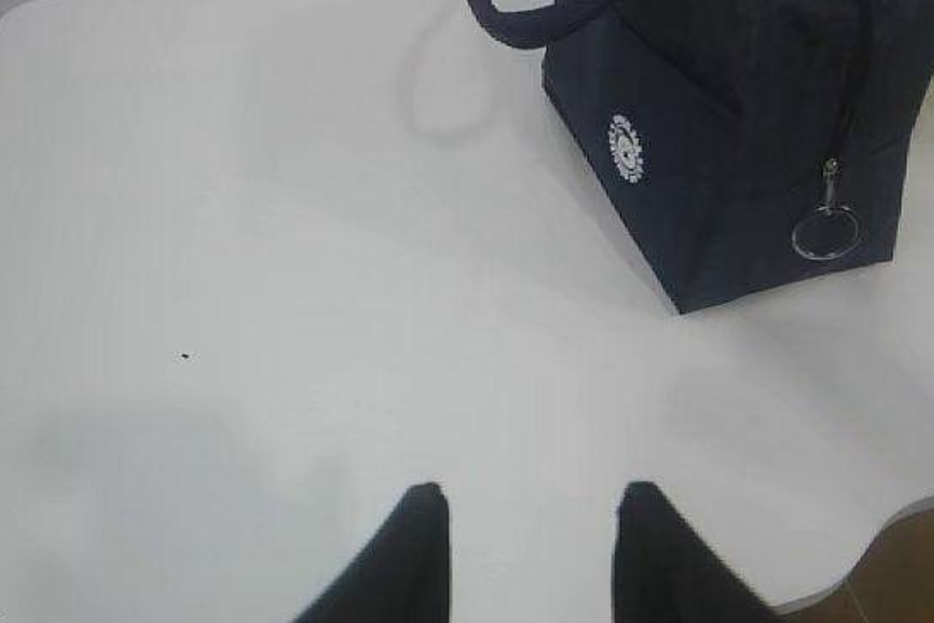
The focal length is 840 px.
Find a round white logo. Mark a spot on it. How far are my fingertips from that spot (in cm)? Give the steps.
Where the fingertips would meet: pixel (529, 543), depth ≈ 12.0 cm
Round white logo: pixel (625, 145), depth ≈ 42.9 cm
Forward = object depth - fingertip depth = 42.9 - 12.0 = 30.9 cm
Right of the fingertips ≈ 5.5 cm
Down from the fingertips ≈ -12.2 cm
Distance = sqrt(forward^2 + right^2 + down^2) = sqrt(30.9^2 + 5.5^2 + (-12.2)^2) = 33.7 cm
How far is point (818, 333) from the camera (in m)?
0.427
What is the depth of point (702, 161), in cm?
37.1
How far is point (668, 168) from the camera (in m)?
0.396
